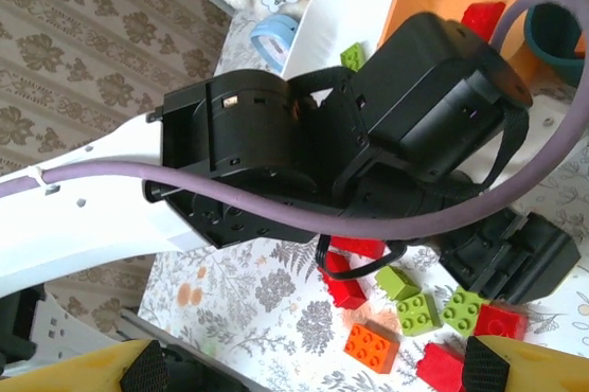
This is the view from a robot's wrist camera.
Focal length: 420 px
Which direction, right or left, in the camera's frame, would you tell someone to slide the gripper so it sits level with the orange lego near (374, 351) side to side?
right

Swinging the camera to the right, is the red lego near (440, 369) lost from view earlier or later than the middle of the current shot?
later

